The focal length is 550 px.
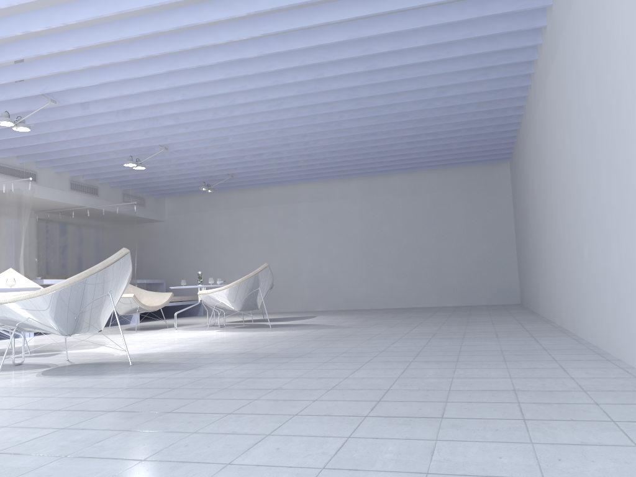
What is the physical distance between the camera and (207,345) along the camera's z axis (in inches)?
182

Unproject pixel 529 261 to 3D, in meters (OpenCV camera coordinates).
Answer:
(2.85, 0.31, 7.42)

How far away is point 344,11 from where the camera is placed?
4.17 meters

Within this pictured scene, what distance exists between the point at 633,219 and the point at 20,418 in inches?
104

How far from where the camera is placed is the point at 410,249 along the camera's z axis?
1027 centimetres

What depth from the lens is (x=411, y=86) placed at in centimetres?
576

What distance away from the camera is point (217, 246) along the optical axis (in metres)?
11.4

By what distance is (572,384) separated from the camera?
87.6 inches

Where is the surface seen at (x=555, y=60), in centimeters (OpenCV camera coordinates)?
(179, -134, 414)

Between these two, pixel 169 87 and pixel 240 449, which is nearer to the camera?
pixel 240 449

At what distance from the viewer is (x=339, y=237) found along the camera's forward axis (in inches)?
420

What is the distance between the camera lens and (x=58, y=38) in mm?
4477

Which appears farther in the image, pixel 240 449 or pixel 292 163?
pixel 292 163

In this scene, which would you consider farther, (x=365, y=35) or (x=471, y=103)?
(x=471, y=103)

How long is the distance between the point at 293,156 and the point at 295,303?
3.33 meters

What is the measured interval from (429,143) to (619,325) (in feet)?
18.5

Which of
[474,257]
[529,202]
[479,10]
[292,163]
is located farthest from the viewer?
[474,257]

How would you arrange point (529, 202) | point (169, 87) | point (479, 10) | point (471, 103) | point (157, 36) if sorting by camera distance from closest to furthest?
1. point (479, 10)
2. point (157, 36)
3. point (169, 87)
4. point (471, 103)
5. point (529, 202)

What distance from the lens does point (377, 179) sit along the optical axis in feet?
34.6

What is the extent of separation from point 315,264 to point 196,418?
8.84 metres

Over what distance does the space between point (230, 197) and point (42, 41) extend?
22.7 feet

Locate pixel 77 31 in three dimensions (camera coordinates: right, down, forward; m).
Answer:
(-1.93, -1.66, 4.43)

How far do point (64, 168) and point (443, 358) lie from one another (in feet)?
24.4
